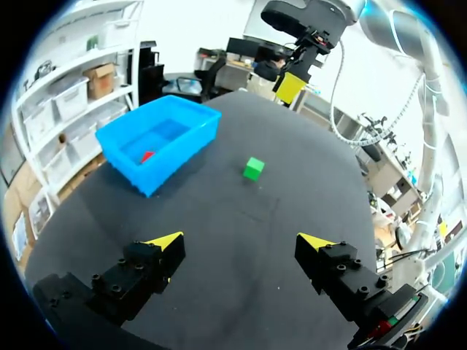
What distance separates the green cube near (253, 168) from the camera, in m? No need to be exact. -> 0.29
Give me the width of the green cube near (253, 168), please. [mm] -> 33
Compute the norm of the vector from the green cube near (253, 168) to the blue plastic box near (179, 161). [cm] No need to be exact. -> 14
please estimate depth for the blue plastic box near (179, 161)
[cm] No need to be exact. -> 27
